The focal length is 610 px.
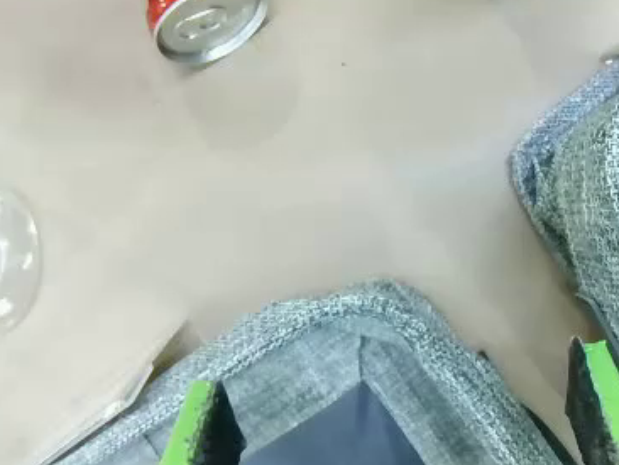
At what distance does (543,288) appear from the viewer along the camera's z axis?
23.1cm

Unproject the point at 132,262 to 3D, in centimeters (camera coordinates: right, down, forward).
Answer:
(-8.3, 1.4, 27.8)

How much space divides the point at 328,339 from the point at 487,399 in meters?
0.084

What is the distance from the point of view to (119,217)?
28.2 cm

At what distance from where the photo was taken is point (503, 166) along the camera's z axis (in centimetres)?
23.9

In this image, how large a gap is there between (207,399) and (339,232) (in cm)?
13.4

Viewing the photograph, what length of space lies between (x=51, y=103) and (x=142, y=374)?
0.145m

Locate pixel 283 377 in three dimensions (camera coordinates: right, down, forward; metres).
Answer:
(-0.011, 0.060, 0.248)

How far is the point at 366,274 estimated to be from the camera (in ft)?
0.821

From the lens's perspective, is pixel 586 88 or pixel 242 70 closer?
pixel 586 88

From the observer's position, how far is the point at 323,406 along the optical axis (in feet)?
0.808

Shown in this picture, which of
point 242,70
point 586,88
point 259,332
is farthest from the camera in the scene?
point 242,70

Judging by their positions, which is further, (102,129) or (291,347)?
(102,129)

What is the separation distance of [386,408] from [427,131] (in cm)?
11.5

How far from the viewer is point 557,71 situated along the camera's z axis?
9.23 inches

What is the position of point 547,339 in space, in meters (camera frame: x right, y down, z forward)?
(0.094, 0.043, 0.230)

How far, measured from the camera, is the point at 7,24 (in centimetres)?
31.1

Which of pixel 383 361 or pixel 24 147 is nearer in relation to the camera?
pixel 383 361

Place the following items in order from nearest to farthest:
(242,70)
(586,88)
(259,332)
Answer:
1. (259,332)
2. (586,88)
3. (242,70)

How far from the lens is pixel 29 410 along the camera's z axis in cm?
29.1

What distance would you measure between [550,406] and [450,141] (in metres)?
0.116

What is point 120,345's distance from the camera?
10.94 inches

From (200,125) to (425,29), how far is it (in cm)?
10.9
